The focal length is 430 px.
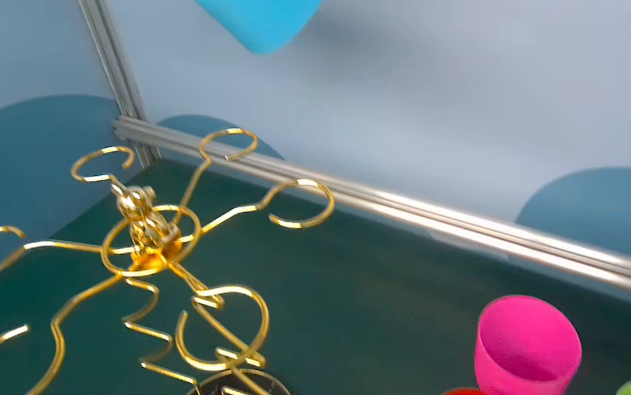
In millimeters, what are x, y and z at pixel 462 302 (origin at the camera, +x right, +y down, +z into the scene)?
(208, 138, 599)

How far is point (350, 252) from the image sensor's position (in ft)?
2.28

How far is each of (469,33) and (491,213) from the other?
25.0 centimetres

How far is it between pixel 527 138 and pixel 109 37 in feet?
2.48

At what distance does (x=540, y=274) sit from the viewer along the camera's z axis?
62.1cm

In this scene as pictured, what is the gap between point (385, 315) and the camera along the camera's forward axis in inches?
23.47

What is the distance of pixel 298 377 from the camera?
0.54 metres

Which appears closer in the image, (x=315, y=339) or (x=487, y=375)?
(x=487, y=375)

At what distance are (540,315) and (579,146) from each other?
241 mm

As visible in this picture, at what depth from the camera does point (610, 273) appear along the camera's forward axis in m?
0.53

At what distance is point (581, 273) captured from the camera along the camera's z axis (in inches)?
21.68

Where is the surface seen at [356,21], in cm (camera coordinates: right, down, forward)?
(5.7, -21.8, 58.7)

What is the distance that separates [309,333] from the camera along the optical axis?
1.929 ft

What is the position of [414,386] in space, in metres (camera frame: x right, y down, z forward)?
(0.121, 0.213, 0.513)

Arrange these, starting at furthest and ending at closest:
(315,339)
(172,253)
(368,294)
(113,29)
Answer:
(113,29), (368,294), (315,339), (172,253)

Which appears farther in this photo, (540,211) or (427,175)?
(427,175)

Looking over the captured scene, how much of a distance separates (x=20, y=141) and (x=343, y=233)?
583 millimetres

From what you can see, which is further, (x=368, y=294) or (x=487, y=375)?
(x=368, y=294)

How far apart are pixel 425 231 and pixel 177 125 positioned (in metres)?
0.53

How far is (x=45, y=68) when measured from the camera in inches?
31.50

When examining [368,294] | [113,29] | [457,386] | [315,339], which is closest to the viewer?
[457,386]

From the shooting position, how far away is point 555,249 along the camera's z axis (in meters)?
0.56

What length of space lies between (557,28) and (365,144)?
0.30 m
